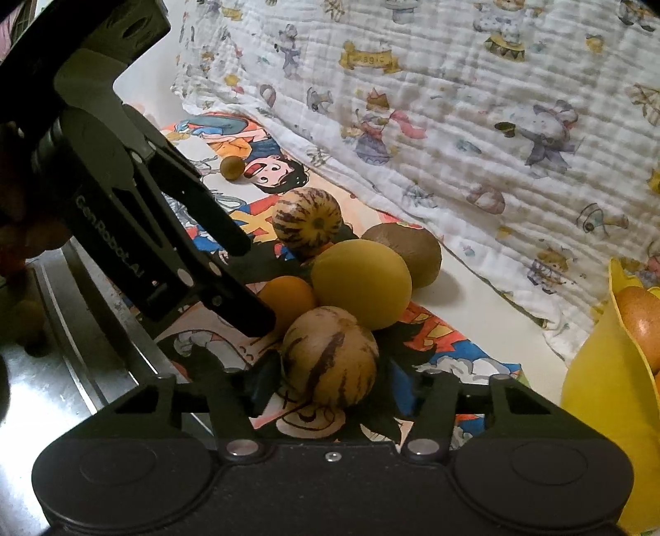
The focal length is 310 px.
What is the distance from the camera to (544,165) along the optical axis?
197mm

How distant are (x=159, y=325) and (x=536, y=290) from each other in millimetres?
312

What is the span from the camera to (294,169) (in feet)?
1.124

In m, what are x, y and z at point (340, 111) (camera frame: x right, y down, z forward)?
(0.008, -0.186, 0.297)

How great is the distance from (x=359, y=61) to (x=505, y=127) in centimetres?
16.0

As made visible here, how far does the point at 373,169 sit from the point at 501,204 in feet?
0.446

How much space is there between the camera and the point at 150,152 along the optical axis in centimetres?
12.5

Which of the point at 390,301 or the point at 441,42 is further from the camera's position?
the point at 441,42

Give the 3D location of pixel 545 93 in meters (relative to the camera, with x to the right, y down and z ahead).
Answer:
(0.167, -0.151, 0.165)

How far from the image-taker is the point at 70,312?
152 mm

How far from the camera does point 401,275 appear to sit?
0.176m

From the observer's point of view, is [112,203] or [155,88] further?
[155,88]

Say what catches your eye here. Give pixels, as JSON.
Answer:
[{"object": "metal tray", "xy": [62, 383]}]

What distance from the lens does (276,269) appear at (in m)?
0.226

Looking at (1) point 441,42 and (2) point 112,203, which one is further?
(1) point 441,42

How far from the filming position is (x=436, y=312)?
22.8 centimetres

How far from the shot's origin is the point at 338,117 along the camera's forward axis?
0.303m

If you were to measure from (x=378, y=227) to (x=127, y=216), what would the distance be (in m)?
0.187
